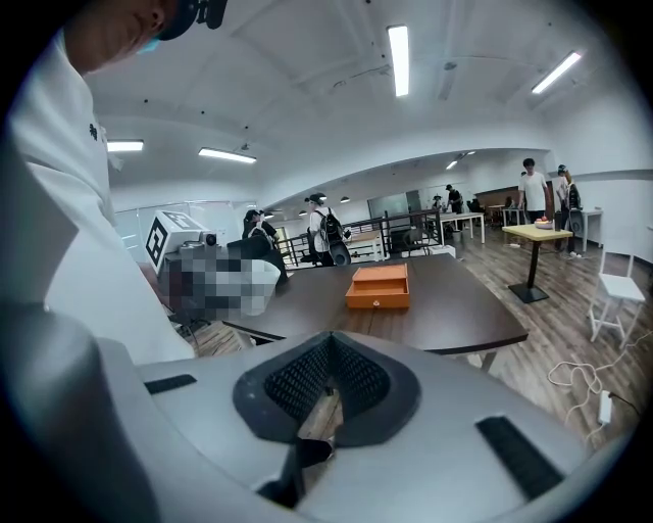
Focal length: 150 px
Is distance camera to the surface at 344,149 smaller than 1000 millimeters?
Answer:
No.
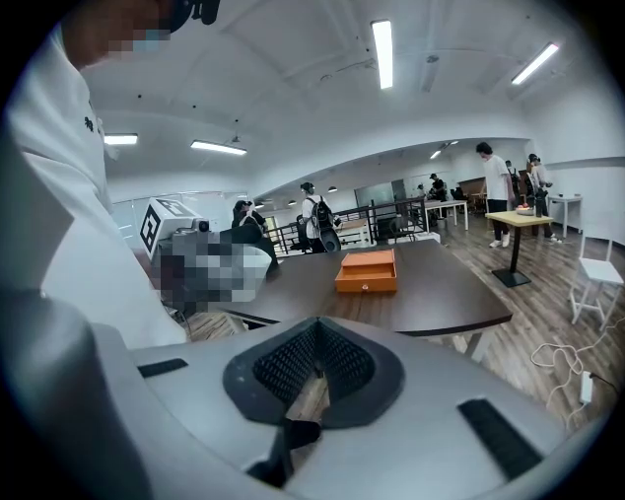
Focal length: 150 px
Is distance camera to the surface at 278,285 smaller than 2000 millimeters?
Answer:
Yes.
